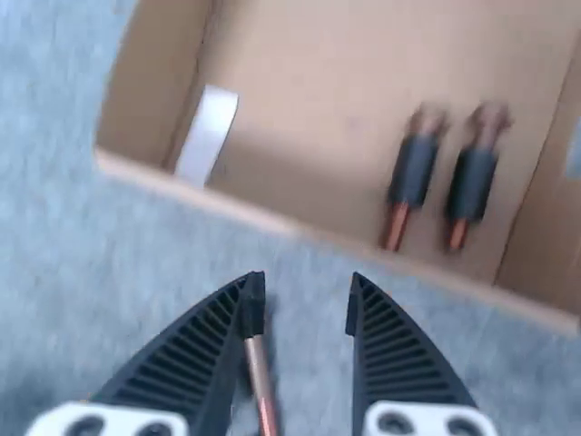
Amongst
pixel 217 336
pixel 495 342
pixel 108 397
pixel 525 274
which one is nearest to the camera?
pixel 108 397

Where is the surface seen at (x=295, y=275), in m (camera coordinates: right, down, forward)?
(-0.002, 0.030, 0.212)

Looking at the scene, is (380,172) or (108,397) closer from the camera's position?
(108,397)

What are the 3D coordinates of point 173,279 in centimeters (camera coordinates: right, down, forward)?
(-6.5, 3.2, 21.2)

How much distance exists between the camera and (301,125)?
21.3cm

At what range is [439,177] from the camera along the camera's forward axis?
21.2 cm

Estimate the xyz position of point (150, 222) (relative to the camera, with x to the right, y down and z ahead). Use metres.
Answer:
(-0.077, 0.002, 0.214)

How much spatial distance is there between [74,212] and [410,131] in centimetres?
17.8

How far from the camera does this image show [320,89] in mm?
214

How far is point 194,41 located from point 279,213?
0.09m

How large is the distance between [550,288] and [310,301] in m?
0.11

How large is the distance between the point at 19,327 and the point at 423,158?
8.74 inches

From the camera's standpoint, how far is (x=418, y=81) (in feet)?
0.70

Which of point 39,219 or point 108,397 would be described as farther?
point 39,219

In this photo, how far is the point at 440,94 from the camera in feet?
0.70

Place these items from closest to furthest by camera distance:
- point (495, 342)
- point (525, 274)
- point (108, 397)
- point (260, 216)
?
point (108, 397) < point (260, 216) < point (525, 274) < point (495, 342)

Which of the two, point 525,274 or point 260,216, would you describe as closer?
point 260,216

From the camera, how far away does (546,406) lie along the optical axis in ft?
0.69

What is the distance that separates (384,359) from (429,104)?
0.16 meters

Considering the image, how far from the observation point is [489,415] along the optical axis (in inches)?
8.27

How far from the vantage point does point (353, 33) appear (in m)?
0.21

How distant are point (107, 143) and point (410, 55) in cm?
15.4

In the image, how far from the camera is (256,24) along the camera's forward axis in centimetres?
21.5
